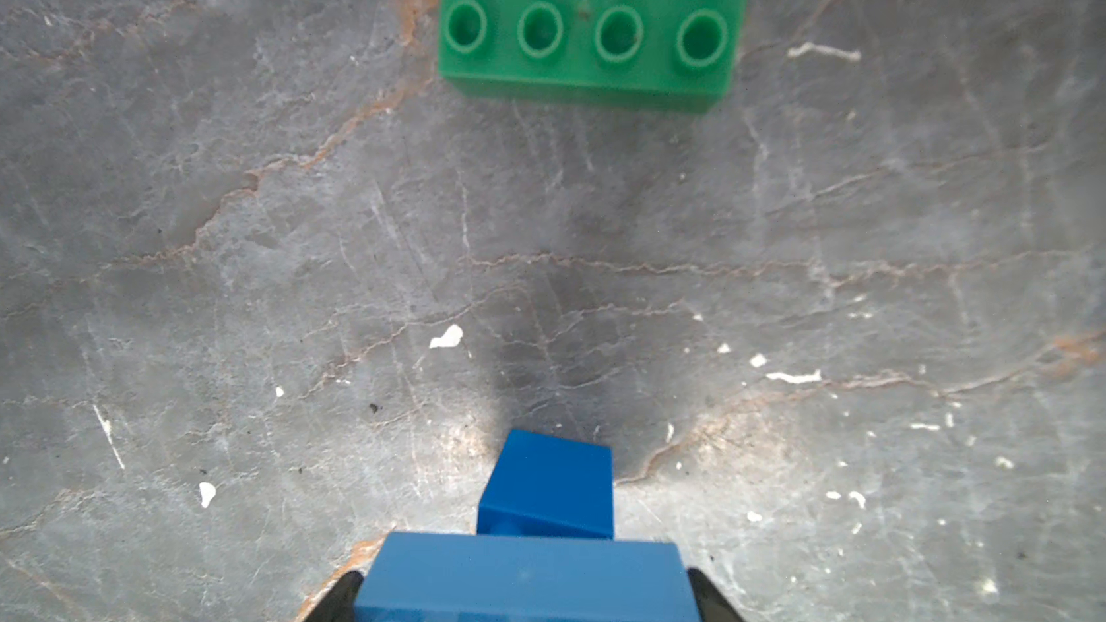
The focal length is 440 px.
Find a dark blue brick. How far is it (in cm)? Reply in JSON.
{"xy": [548, 485], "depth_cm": 11.6}
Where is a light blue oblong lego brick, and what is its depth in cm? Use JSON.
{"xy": [524, 580], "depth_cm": 8.4}
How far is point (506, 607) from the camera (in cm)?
7.9
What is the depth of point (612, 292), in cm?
12.4
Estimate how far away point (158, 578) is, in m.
0.18
